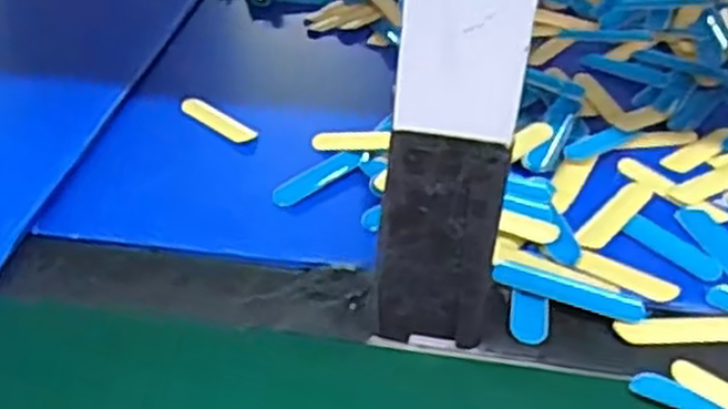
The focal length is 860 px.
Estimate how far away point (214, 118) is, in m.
0.49
